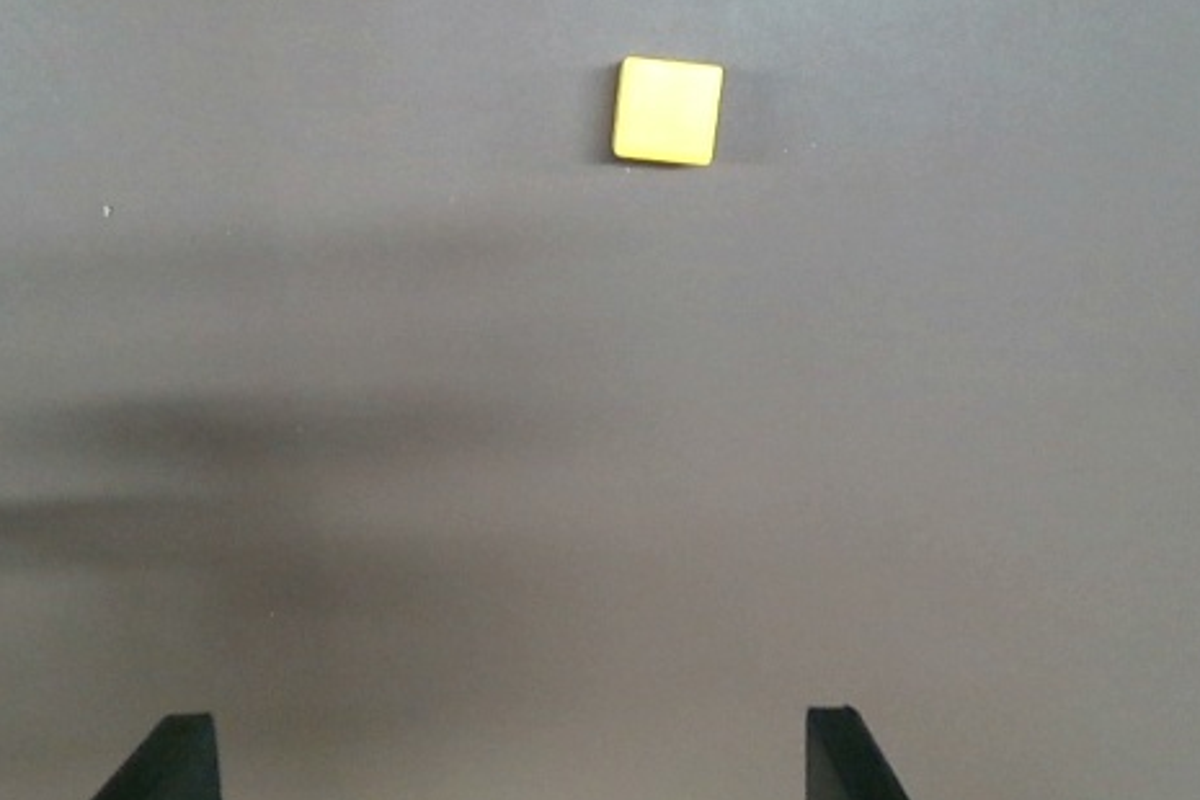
Prompt: How wide does the yellow block measure?
Response: The width of the yellow block is 5.1 cm.

